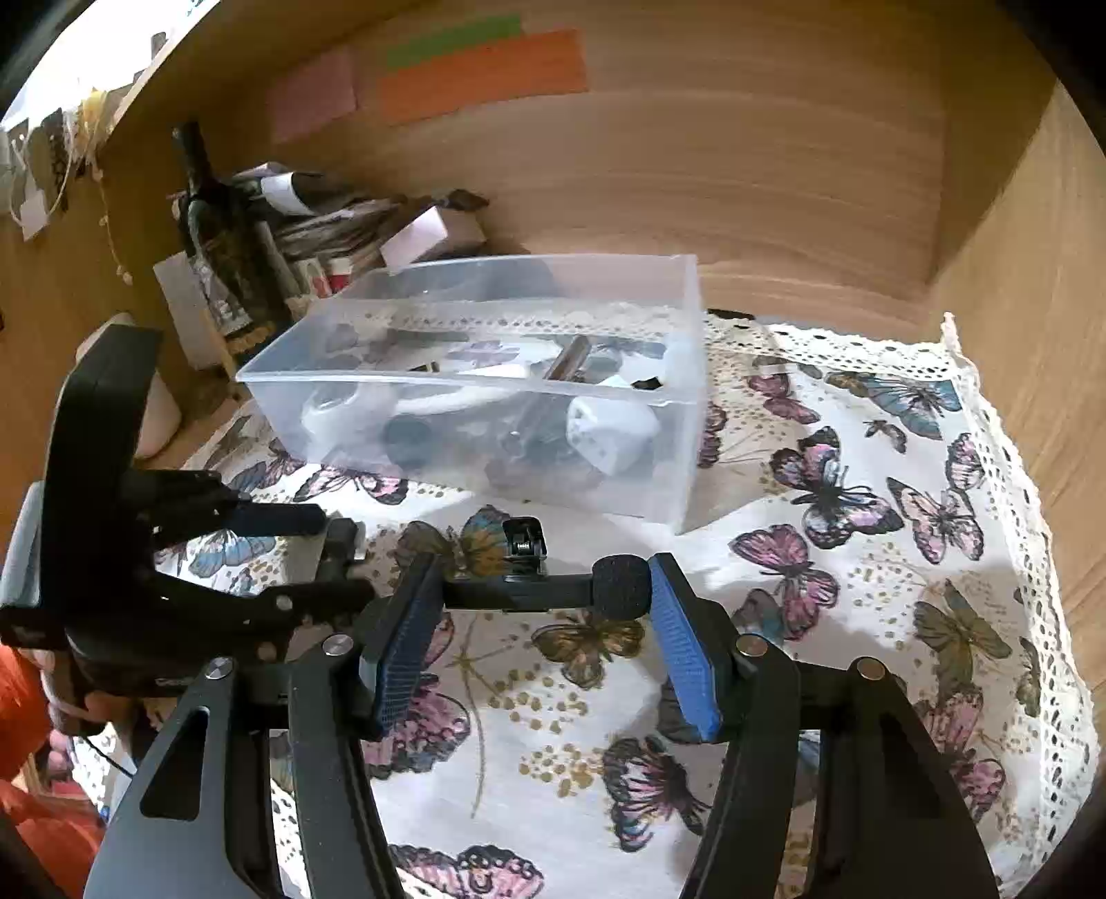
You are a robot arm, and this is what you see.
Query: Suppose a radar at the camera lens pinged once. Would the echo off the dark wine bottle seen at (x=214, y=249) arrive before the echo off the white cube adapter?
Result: no
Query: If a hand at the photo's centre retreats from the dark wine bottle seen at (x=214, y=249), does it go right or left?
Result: right
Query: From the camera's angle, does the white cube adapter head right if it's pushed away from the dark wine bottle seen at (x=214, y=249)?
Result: yes
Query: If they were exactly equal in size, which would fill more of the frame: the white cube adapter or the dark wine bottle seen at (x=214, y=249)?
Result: the white cube adapter
